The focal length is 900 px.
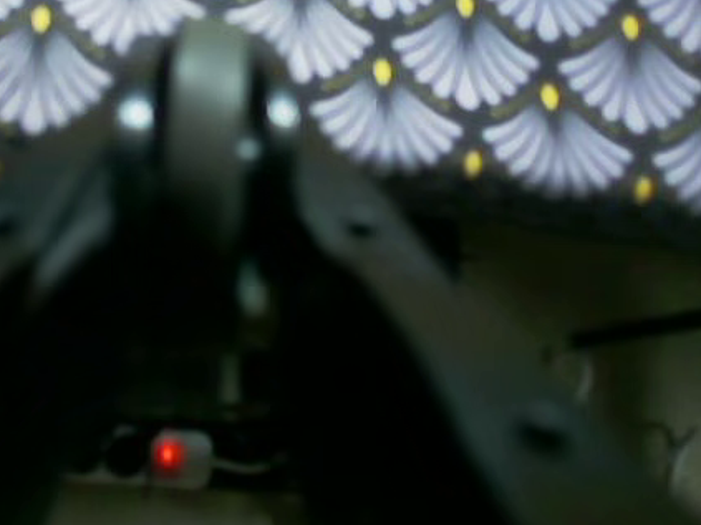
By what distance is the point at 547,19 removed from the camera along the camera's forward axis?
217 mm

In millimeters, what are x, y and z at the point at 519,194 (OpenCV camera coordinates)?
(37, -16, 213)

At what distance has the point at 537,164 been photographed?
211 millimetres

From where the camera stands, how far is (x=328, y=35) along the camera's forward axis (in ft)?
0.672

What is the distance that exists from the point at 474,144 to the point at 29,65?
0.333ft

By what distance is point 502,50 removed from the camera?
21.4cm

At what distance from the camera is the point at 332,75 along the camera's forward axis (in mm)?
204

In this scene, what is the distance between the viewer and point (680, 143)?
0.220 meters

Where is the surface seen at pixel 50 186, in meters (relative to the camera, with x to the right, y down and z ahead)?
(-0.031, -0.008, 0.089)

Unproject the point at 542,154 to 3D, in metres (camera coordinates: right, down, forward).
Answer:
(0.042, -0.025, 0.212)

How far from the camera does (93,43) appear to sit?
192 mm

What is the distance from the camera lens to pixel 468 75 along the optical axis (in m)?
0.211

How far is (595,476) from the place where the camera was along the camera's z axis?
68 mm
